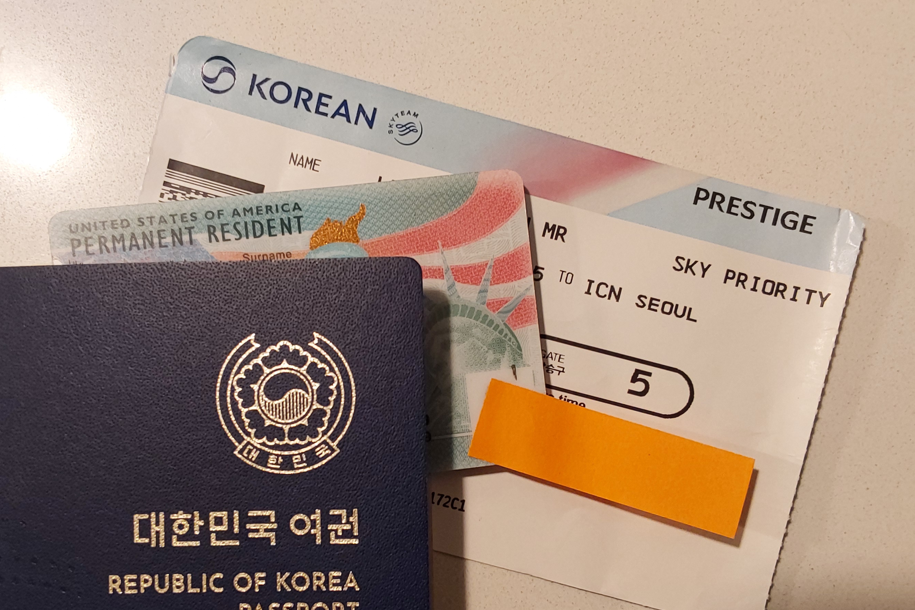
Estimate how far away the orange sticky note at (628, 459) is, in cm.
16.8
